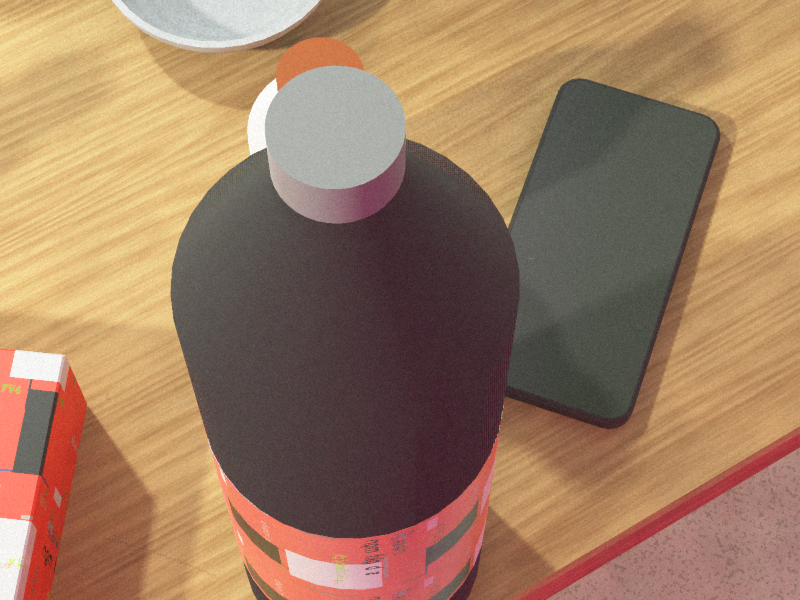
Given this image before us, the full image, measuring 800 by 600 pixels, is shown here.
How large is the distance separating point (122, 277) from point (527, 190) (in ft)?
0.54

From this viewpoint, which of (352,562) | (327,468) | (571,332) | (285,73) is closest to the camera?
(327,468)

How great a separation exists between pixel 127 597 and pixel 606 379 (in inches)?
7.74

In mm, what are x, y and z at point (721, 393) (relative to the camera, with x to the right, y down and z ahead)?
(124, 36, 686)

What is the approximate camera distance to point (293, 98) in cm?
38.0

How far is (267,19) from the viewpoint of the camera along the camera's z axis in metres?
0.75

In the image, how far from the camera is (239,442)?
1.498ft

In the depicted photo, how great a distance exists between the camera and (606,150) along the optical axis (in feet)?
2.36

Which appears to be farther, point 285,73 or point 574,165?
point 574,165

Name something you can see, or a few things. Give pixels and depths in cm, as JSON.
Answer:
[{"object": "bottle", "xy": [349, 348], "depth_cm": 41.2}]

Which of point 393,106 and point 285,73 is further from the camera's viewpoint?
point 285,73

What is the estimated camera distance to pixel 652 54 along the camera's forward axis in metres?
0.75

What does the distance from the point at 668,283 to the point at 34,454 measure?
25.1 centimetres

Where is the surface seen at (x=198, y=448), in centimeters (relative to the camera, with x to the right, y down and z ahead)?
(-7.6, 5.6, 67.6)

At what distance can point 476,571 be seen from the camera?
645mm

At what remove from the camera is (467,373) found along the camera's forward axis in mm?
432

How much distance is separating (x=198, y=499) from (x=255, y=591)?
0.05m

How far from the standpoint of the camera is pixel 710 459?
26.56 inches
